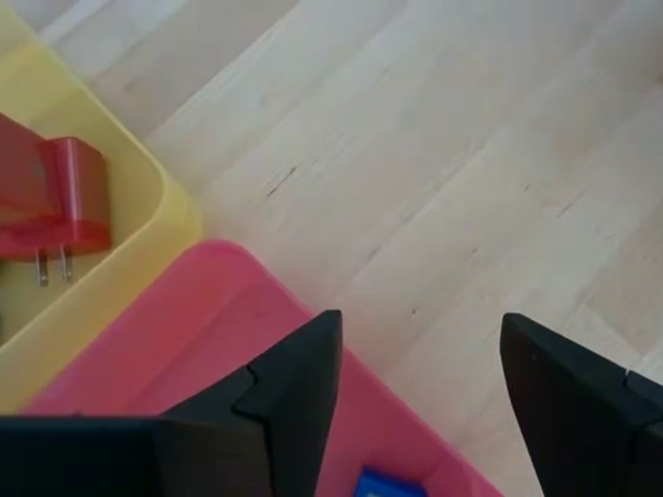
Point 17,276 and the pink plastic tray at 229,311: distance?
about 11.7 cm
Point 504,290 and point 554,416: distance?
about 16.9 cm
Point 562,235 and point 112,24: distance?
about 29.0 cm
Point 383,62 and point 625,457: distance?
about 24.8 cm
